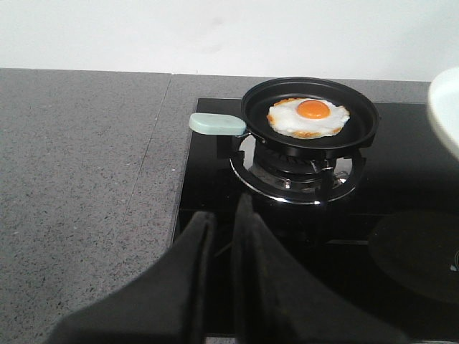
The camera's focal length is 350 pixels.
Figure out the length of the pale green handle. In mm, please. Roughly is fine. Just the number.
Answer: 62
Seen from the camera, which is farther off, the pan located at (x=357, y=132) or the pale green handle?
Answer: pan
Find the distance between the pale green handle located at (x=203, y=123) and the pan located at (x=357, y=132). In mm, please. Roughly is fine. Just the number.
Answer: 193
